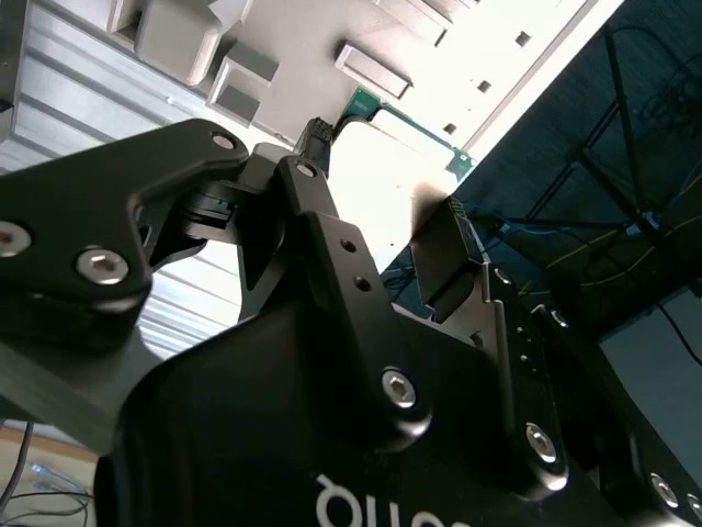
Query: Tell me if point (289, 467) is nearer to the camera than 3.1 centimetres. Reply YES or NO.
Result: NO.
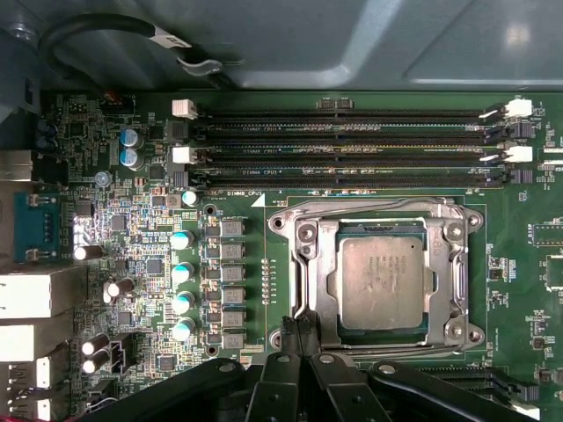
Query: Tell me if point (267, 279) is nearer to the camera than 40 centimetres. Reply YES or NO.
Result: YES.
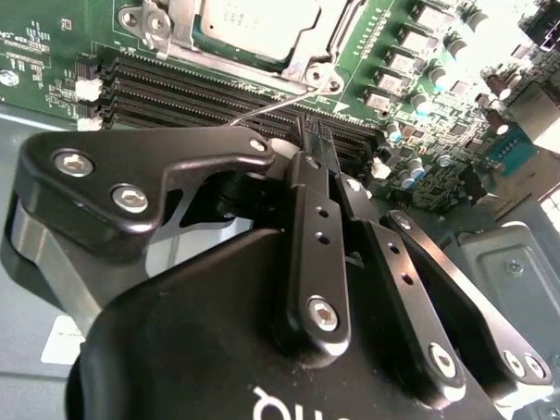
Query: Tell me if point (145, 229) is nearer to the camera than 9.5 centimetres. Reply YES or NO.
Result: YES.
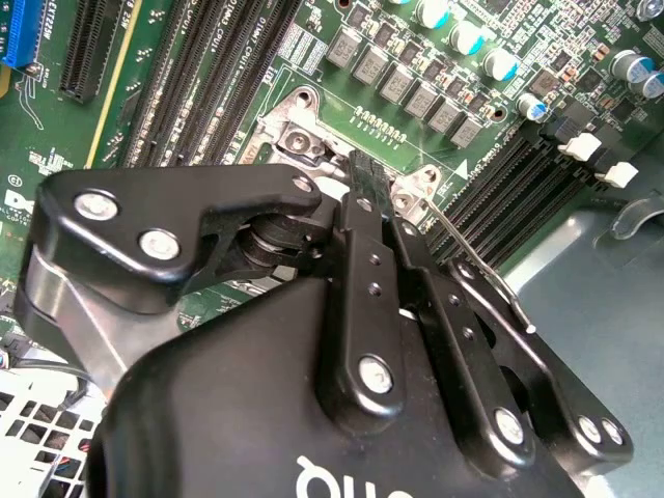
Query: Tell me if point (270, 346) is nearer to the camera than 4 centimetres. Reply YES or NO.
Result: NO.
